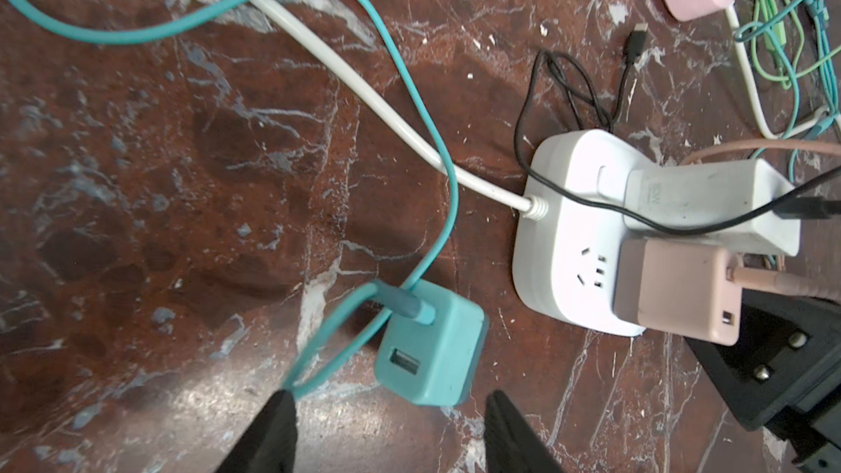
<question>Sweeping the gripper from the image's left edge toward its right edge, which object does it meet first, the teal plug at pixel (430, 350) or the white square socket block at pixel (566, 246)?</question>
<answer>the teal plug</answer>
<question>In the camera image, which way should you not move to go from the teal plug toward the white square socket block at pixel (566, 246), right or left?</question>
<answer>left</answer>
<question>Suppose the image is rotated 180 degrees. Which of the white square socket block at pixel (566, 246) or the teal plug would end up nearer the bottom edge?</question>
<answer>the white square socket block</answer>
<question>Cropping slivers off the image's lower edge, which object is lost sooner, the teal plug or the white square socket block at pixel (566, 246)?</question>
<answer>the teal plug</answer>
